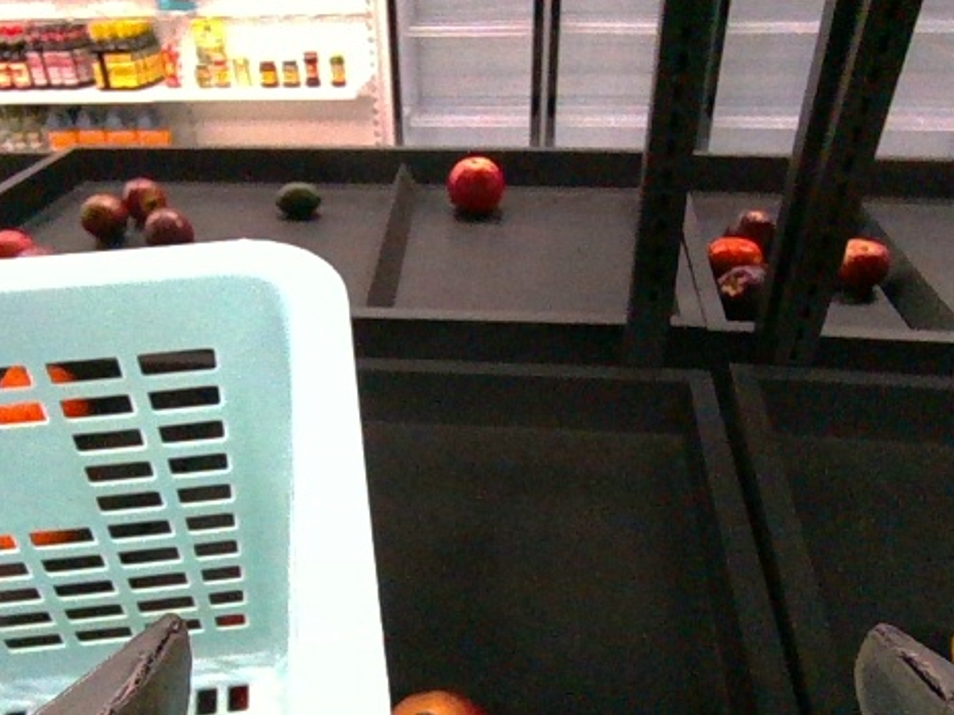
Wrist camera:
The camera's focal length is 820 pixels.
Moving straight along its axis, the tool tip reaches the level of the basket at pixel <248, 544> after 191 millimeters.
Taken left-right from the claw, the basket at pixel <248, 544> is located 92 millimeters left.
